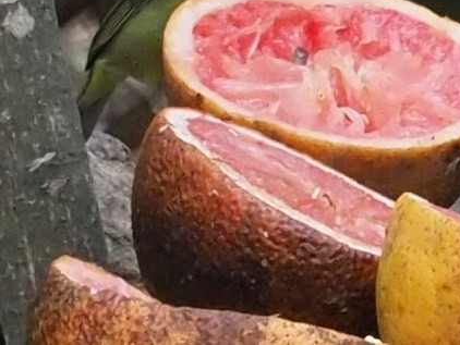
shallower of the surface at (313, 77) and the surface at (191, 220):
the surface at (191, 220)
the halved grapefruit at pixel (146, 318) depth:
643 millimeters
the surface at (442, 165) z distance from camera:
760 millimeters
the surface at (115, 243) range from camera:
824 millimeters
